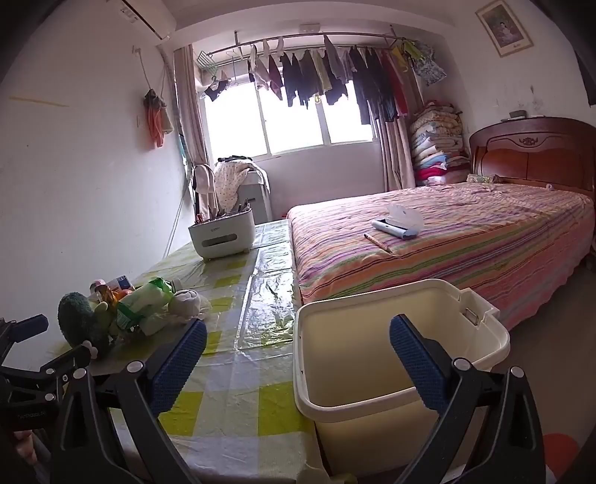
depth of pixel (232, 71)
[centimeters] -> 196.0 centimeters
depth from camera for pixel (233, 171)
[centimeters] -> 220.6 centimeters
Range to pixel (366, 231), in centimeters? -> 59.8 centimeters
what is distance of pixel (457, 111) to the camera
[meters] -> 1.883 meters
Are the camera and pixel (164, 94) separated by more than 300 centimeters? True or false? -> False
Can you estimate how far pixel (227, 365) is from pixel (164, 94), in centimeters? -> 198.6 centimeters
